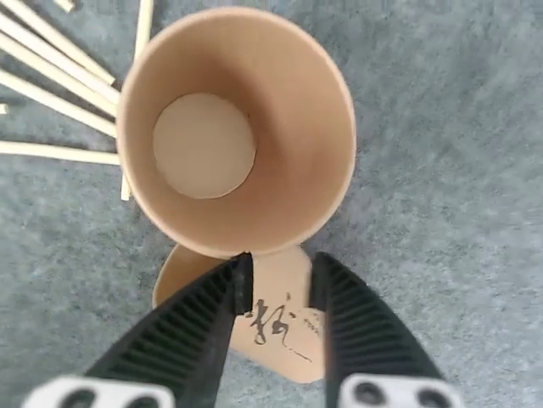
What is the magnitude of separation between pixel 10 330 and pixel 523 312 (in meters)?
0.33

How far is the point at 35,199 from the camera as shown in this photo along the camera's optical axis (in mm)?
197

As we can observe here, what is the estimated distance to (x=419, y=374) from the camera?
8.0cm

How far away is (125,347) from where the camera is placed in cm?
8.5

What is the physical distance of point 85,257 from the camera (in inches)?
8.29

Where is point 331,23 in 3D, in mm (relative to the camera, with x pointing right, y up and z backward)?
(26, 92, -194)

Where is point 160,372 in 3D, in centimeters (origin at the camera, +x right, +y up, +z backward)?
(-2.5, -3.6, -8.2)

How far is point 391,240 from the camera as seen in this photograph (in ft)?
0.78

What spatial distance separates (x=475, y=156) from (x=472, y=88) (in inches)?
1.57

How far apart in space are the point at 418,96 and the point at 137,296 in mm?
196

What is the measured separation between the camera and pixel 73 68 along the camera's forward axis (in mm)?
177

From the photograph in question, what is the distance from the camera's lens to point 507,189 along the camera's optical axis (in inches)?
9.46

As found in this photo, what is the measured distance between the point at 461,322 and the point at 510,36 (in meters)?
0.18

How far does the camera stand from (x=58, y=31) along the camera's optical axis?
176 mm

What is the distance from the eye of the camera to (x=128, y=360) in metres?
0.08

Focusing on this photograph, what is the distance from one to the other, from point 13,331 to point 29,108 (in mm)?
126

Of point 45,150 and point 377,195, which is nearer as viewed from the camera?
point 45,150

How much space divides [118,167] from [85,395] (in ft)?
0.49

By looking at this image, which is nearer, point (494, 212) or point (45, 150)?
point (45, 150)

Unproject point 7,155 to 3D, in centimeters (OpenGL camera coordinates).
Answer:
(-13.5, 2.4, -18.9)
